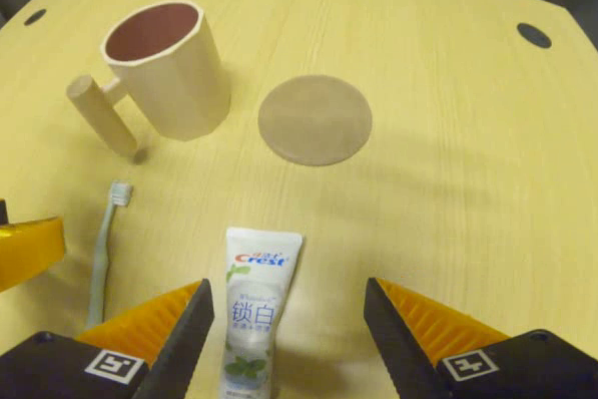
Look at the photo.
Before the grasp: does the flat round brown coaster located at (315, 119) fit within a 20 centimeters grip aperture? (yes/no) yes
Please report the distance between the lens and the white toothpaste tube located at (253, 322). The white toothpaste tube located at (253, 322) sits about 15 centimeters away.
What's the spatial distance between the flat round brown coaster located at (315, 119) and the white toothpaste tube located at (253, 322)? ~16 centimeters
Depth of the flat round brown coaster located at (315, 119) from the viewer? Maybe 24 centimeters.
